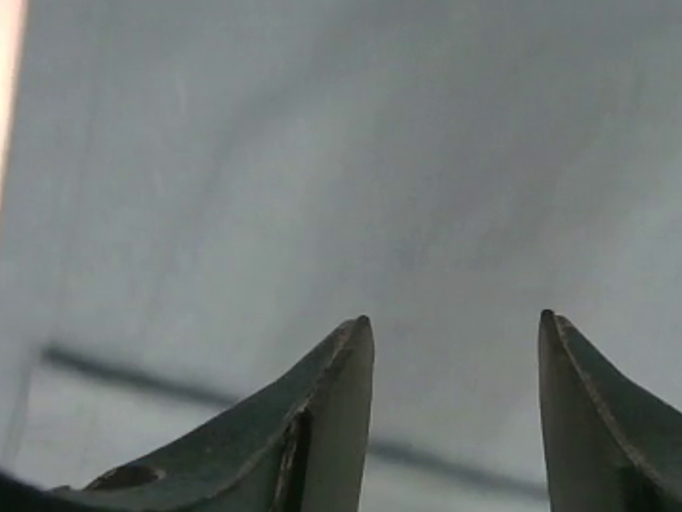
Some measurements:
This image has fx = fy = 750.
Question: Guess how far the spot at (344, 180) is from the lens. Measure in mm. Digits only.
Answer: 264

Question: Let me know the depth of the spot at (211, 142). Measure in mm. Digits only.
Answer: 257

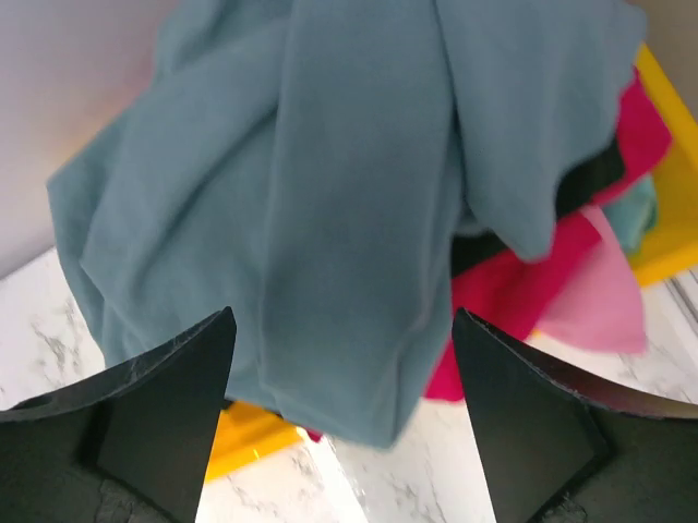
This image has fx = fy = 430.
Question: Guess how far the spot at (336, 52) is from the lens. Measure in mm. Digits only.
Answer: 135

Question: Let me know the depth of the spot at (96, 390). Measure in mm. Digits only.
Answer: 82

